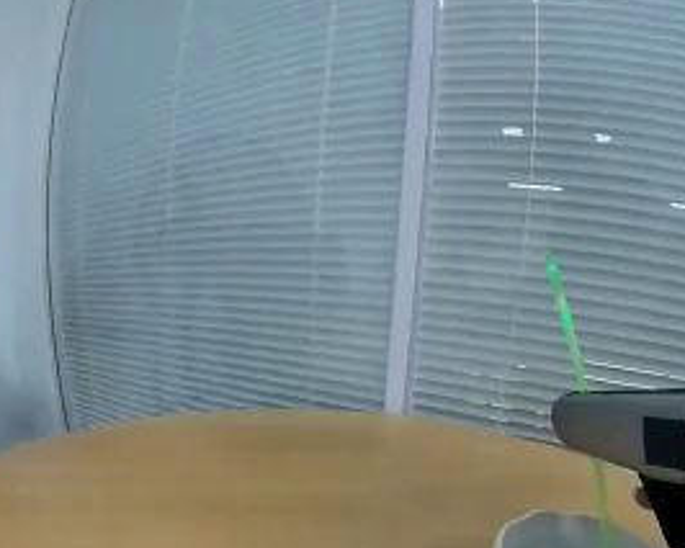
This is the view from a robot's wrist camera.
**Is the surface at column 562, row 546 more distant from the camera than 30 centimetres? Return JSON.**
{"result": false}

**How far is the surface at column 68, row 397 from me, looking through this camera (centimeters)? Return JSON.**
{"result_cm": 114.5}

**Estimate how far from the lens the surface at column 348, row 474 is. I need it in centimeters. Return JSON.**
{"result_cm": 37.5}

